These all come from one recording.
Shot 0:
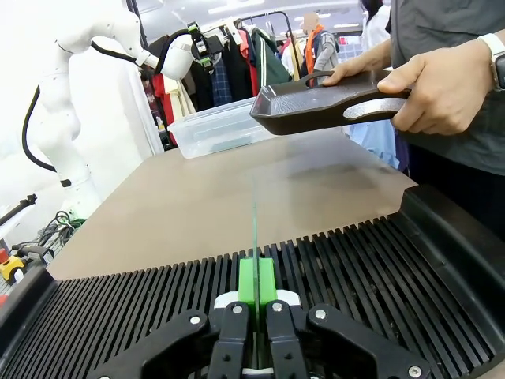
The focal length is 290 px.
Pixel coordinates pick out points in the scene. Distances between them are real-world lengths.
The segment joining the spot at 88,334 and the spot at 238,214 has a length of 247 millimeters.
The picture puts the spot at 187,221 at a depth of 409 millimeters.
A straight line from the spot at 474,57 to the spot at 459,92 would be 46 millimeters long.
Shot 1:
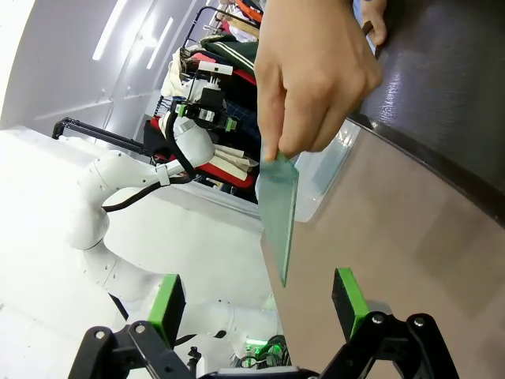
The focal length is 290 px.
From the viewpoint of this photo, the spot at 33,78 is 1588 millimeters away.
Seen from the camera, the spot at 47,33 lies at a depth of 1461 millimeters.
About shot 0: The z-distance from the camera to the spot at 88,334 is 199 millimeters.
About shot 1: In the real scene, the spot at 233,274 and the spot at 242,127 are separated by 1027 millimeters, point to point.
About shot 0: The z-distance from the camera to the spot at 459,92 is 216 millimeters.
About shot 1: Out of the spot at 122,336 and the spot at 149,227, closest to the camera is the spot at 122,336.
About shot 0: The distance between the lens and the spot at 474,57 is 198 millimeters.
